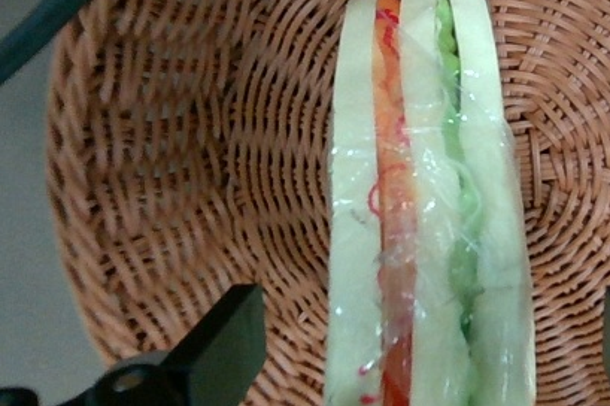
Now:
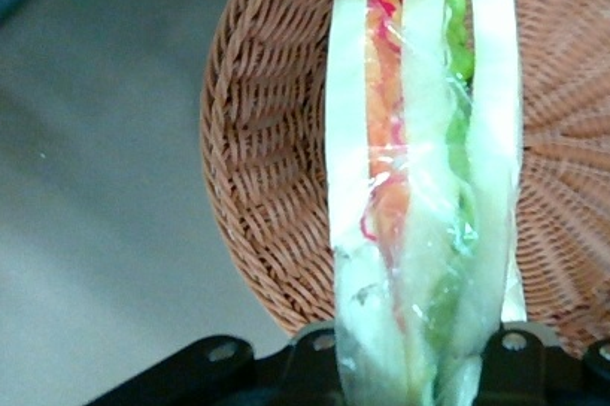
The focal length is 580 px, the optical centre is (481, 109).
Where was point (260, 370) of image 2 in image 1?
on the gripper
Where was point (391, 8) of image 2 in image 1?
moved
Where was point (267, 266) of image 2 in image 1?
[139, 333]
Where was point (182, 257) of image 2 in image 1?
[23, 300]
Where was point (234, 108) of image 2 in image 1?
[109, 84]
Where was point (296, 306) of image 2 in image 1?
hidden
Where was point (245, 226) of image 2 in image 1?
[108, 269]
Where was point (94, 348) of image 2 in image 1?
out of view
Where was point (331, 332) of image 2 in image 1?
on the gripper
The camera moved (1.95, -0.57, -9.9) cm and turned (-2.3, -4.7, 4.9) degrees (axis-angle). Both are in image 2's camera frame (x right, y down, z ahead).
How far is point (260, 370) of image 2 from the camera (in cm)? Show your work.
In image 1: it moves with the camera, so can't triangulate
Depth ≈ 11.2 cm
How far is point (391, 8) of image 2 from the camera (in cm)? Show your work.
In image 1: it moved, so can't triangulate
Depth ≈ 13.4 cm
